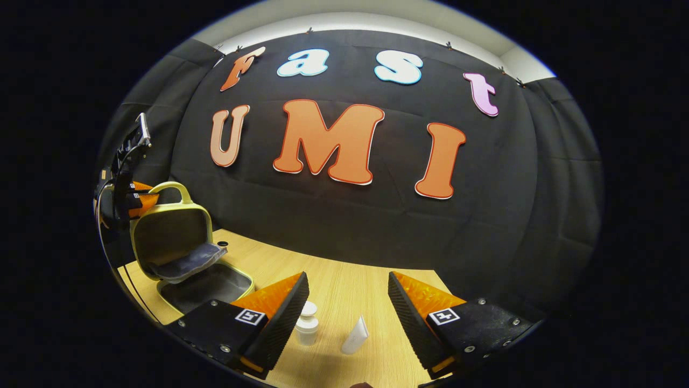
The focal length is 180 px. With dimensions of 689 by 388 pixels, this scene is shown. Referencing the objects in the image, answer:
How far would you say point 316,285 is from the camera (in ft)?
1.68

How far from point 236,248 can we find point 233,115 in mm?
651

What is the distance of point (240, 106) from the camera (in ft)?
1.74

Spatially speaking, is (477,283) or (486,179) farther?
(477,283)

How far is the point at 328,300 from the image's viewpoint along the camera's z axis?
1.450 ft

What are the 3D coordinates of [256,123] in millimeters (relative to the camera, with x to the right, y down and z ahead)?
(-350, -338, 552)

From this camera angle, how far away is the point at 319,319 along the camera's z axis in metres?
0.35

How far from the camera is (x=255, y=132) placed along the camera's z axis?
1.841ft

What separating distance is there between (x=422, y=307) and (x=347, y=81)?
0.69 m

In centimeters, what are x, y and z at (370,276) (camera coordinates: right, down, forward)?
(9.4, 33.8, 60.9)

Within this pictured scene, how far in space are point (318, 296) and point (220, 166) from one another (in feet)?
2.35

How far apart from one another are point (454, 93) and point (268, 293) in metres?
0.80

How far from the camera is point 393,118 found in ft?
1.66

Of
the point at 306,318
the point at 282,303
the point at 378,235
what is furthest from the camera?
the point at 378,235

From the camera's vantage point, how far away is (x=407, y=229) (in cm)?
61.1

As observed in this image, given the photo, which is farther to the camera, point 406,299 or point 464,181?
point 464,181

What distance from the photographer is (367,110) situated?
504 mm

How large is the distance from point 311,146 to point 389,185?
30.0 centimetres

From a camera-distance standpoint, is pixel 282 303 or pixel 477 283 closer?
pixel 282 303

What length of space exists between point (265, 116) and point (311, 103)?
0.19 meters

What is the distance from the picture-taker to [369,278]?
59.9 cm

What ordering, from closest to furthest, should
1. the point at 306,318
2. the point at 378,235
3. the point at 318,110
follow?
the point at 306,318 → the point at 318,110 → the point at 378,235

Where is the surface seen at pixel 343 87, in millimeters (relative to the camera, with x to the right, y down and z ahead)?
(-10, -454, 493)
